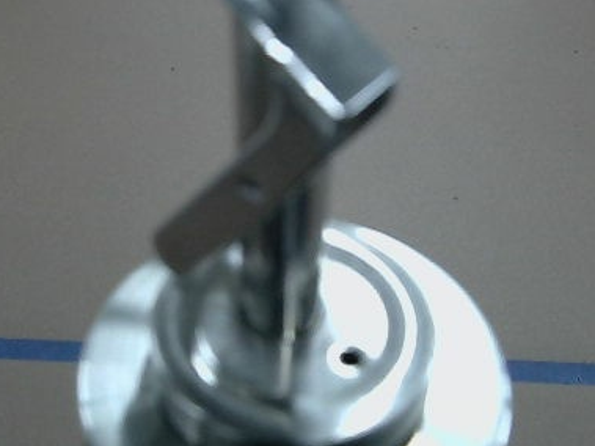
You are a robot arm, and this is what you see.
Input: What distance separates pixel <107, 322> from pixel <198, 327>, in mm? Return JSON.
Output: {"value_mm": 25}
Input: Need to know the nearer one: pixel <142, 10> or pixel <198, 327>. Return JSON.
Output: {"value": "pixel <198, 327>"}
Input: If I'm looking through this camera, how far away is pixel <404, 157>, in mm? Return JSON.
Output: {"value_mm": 383}
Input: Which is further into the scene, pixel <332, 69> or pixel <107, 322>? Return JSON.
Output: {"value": "pixel <107, 322>"}
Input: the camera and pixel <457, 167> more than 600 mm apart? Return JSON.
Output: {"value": false}
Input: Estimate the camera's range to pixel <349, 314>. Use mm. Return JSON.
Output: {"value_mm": 144}
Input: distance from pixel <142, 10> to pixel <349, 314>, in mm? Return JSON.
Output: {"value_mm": 393}
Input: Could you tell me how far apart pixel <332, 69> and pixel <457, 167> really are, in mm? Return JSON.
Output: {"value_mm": 299}
